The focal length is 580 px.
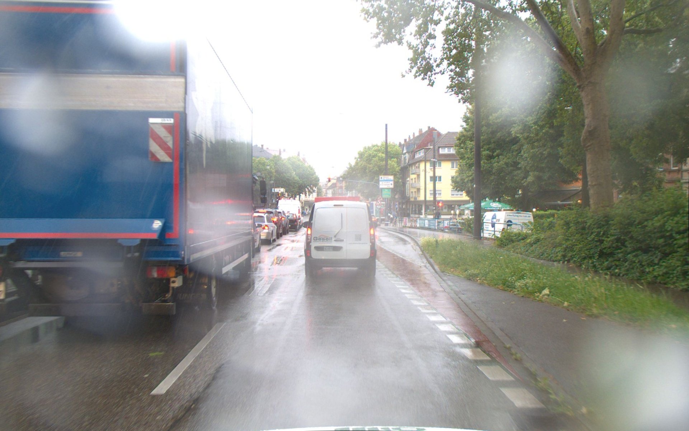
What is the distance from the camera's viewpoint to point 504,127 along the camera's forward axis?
50.6m

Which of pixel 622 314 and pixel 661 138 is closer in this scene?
pixel 622 314

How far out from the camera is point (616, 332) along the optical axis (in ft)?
23.9

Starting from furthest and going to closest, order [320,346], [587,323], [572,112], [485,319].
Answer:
[572,112]
[320,346]
[485,319]
[587,323]

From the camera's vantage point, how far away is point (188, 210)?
6634mm

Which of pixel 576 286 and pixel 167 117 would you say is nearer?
pixel 167 117

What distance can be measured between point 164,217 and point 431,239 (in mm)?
18353

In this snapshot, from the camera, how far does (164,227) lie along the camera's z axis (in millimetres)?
6574

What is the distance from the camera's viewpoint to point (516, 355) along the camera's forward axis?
6006 mm

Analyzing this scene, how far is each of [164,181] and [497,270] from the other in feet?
27.4

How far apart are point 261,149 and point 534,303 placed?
17.8ft

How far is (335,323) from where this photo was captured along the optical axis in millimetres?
13376

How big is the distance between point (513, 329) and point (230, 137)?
4391mm

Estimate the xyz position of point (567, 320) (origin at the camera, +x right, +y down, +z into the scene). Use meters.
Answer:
(3.04, 1.45, 8.12)

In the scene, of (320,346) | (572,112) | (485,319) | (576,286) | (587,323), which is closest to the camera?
(587,323)

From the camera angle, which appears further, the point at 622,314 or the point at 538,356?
the point at 622,314

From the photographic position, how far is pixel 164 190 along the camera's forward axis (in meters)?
6.55

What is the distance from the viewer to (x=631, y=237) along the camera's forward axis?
519 inches

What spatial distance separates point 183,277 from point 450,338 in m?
3.31

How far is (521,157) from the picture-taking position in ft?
141

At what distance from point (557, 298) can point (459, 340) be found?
11.0 feet

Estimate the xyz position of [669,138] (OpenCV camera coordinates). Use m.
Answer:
(16.53, -3.62, 29.98)

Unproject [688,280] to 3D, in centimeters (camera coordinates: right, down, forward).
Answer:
(643, 124, 1100)
